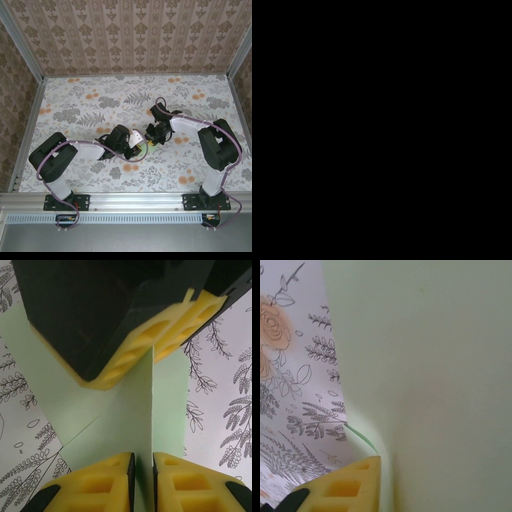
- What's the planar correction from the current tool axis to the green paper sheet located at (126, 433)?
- left: 8 millimetres; up: 1 millimetre
